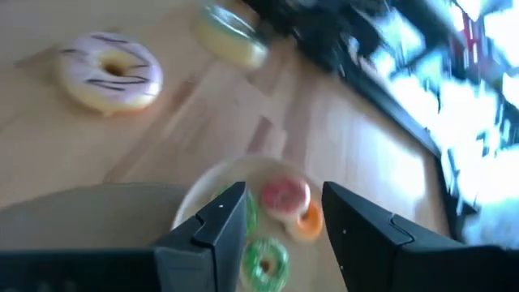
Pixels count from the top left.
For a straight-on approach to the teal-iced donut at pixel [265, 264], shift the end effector 7 mm to the left and 119 mm down.
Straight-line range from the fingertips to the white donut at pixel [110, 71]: 220 mm.
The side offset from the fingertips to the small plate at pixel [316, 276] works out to 45 mm to the right.
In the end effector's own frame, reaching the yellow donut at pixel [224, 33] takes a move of 43 mm to the left, 68 mm up and 153 mm forward.
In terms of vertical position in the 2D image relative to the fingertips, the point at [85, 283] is further down.
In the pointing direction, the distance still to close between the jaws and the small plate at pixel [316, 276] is 107 mm.
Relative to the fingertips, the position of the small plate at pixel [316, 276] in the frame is lower.
